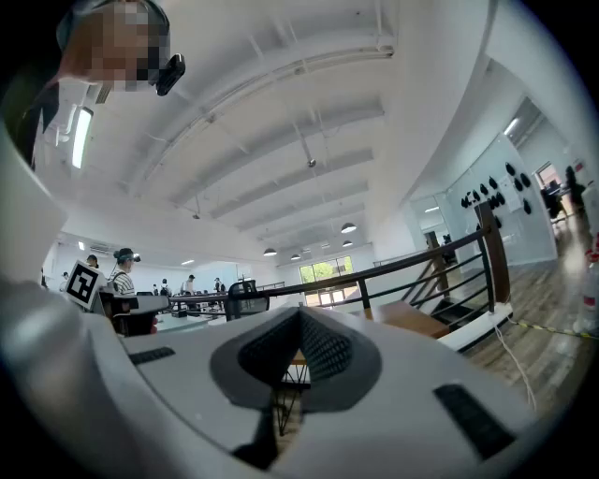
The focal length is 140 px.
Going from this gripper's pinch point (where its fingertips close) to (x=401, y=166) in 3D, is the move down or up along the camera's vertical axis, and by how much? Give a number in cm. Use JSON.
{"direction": "up", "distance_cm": 146.3}

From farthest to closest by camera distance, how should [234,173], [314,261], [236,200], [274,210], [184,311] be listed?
[314,261] > [274,210] > [236,200] > [234,173] > [184,311]

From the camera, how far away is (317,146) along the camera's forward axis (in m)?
2.976

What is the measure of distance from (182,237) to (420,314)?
18.636 feet

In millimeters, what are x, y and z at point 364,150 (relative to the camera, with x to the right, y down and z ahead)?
(1818, -2341, 3280)

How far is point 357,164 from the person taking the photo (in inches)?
137.23

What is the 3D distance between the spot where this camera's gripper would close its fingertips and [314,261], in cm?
634.9

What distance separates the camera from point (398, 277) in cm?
224.4

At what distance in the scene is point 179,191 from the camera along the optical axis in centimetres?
310.9

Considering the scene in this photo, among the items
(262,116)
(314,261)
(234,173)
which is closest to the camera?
(262,116)

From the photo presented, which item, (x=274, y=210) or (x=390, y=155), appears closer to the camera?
(x=390, y=155)

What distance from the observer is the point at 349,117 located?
7.160 ft

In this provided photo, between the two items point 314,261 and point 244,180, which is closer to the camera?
point 244,180

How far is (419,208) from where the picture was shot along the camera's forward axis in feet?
11.153

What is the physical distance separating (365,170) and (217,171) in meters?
4.205

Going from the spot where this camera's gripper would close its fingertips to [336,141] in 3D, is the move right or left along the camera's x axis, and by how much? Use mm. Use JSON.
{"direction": "right", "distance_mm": 921}

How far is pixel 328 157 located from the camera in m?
3.404

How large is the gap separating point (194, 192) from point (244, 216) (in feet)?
6.984

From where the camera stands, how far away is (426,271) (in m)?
2.103

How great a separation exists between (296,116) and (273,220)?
3764 mm

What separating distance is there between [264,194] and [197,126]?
102.48 inches

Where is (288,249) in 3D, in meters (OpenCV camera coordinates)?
(-0.427, 0.631, 6.715)

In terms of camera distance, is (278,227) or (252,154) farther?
(278,227)

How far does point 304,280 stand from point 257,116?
5.930 m

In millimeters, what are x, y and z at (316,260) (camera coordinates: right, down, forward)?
(868, 1107, 6298)

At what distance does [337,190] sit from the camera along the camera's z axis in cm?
477.8

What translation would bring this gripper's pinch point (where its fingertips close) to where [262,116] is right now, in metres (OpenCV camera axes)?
(-0.621, -2.200, 1.937)
